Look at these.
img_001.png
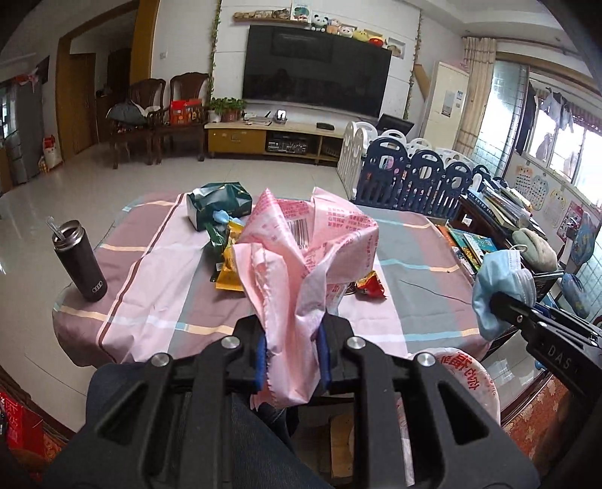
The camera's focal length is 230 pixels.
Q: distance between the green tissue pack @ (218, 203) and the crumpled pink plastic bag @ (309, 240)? 46 cm
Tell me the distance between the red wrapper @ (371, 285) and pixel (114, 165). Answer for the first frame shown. 295 cm
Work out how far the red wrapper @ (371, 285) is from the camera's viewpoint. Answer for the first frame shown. 43 cm
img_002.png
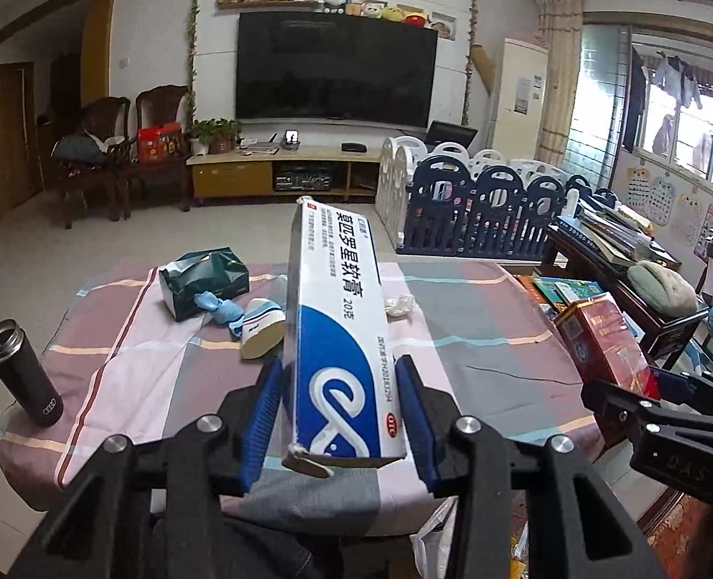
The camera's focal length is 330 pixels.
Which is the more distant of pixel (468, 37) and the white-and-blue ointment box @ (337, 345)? Pixel (468, 37)
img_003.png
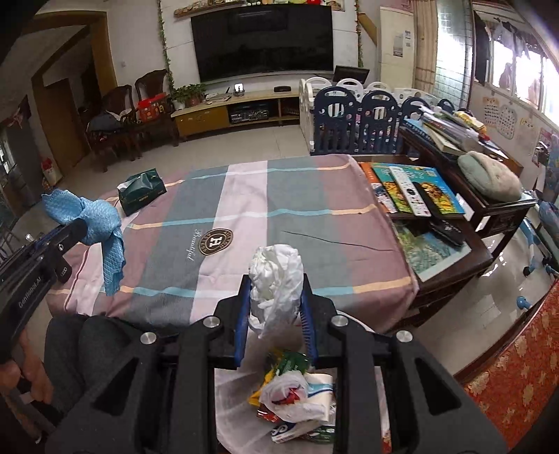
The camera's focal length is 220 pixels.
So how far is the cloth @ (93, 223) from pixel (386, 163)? 72 cm
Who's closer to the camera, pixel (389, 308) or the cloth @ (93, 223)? The cloth @ (93, 223)
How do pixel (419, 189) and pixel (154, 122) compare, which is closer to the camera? Pixel (419, 189)
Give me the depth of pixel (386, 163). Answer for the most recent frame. 60 cm
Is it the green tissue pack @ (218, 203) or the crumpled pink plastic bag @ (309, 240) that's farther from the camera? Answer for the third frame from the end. The green tissue pack
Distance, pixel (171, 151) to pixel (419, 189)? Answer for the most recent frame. 245 cm
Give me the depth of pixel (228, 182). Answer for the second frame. 218 cm
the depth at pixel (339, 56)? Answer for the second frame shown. 214 cm
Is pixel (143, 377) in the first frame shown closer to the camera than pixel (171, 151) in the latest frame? Yes
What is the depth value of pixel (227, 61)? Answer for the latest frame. 197 cm
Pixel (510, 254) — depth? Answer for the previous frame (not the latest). 196 cm
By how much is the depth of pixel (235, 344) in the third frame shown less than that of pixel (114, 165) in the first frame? 197 cm
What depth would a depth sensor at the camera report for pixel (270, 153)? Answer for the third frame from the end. 234 cm
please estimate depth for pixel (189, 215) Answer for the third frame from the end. 56 cm
